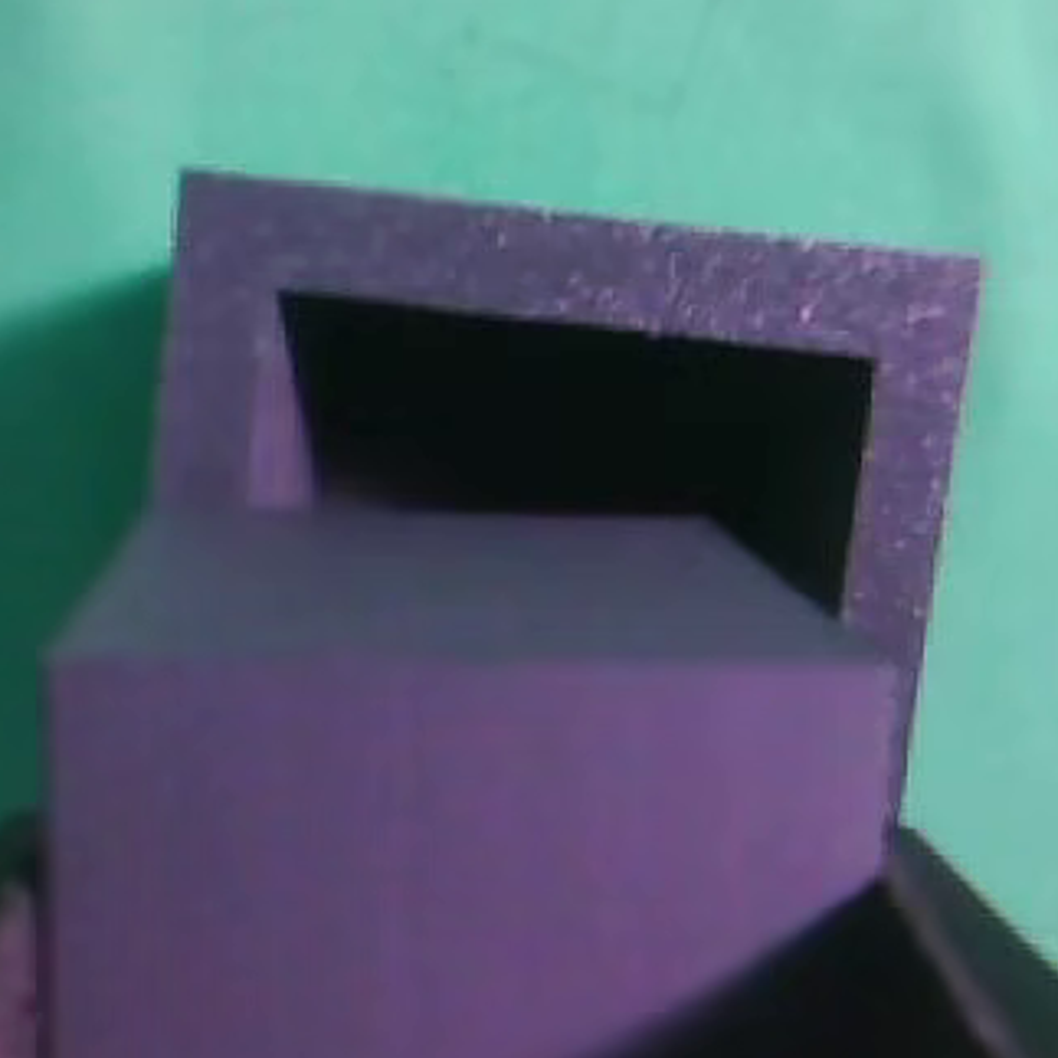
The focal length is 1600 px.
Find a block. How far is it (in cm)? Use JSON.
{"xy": [437, 800], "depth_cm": 9.5}
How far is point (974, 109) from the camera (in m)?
0.239
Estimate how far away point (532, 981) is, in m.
0.097
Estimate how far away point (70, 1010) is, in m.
0.094
